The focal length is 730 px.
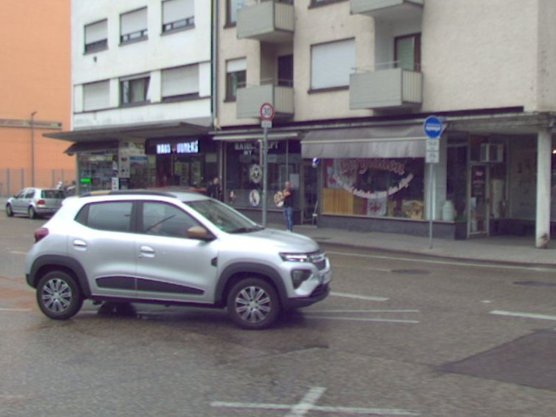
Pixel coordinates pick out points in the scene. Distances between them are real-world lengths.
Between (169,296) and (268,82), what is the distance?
65.6 feet

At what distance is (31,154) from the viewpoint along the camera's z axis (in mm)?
54406

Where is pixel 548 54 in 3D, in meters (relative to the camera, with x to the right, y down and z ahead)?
(7.09, -3.92, 18.81)

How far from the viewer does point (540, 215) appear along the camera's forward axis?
19.2 meters

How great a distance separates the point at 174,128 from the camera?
29.0 metres

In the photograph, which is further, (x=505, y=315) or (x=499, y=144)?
(x=499, y=144)

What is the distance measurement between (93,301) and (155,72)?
83.3 ft

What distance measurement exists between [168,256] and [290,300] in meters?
1.44

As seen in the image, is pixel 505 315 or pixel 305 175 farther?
pixel 305 175

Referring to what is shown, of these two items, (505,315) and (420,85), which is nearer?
(505,315)

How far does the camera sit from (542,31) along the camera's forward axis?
1870 centimetres

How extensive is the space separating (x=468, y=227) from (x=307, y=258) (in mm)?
14148

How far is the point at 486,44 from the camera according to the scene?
19.8 meters

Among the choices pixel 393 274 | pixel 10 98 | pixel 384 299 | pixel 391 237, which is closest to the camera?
pixel 384 299

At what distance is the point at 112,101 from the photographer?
35794mm

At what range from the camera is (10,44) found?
5305cm

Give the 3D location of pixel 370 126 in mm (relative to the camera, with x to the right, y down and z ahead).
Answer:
(2899, -2494, 22696)

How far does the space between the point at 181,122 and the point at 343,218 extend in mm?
10026

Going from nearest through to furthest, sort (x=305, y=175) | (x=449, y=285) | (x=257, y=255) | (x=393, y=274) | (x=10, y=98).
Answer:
1. (x=257, y=255)
2. (x=449, y=285)
3. (x=393, y=274)
4. (x=305, y=175)
5. (x=10, y=98)

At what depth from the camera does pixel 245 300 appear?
7919 mm

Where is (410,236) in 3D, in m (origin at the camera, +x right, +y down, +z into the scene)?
(4.09, 0.82, 22.37)

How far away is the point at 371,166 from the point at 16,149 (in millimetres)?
37537

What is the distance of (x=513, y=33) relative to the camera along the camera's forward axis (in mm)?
19183
